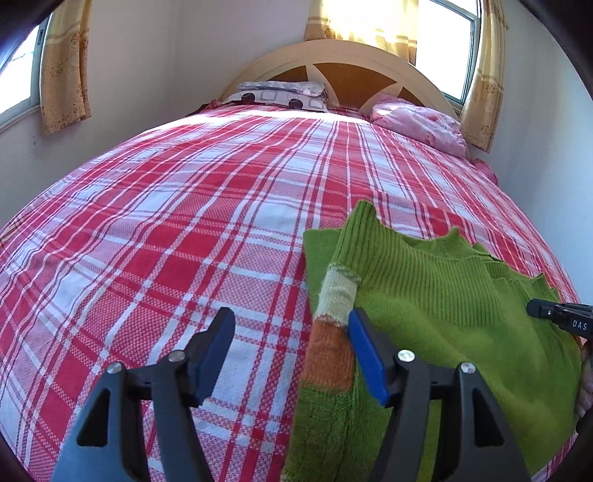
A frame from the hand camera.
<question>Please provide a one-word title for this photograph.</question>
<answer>Bedroom</answer>
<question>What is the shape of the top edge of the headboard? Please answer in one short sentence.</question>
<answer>The top edge of the headboard forms a rounded arch.</answer>
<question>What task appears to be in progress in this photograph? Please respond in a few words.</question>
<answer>Folding a knitted garment</answer>
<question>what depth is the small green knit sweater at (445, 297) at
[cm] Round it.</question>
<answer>About 16 centimetres</answer>
